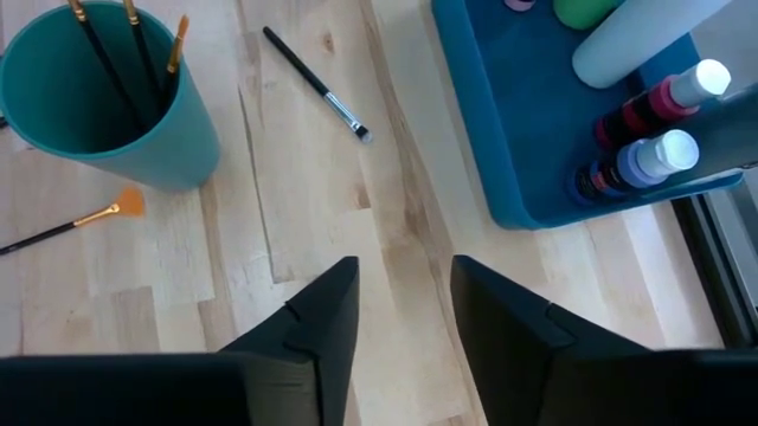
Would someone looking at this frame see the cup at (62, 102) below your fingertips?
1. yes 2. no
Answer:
2
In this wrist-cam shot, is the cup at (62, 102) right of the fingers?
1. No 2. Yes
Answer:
1
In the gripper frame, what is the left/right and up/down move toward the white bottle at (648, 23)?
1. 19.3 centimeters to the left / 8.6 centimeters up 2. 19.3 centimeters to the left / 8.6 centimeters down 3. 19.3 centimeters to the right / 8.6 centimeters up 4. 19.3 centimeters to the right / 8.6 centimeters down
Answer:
3
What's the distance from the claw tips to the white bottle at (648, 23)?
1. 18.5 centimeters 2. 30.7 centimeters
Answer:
2
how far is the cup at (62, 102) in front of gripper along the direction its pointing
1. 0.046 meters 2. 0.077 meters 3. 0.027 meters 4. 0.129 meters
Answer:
4
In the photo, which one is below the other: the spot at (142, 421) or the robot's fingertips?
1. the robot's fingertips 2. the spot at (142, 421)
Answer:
2
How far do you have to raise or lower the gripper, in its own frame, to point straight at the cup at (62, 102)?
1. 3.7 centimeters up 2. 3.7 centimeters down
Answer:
1
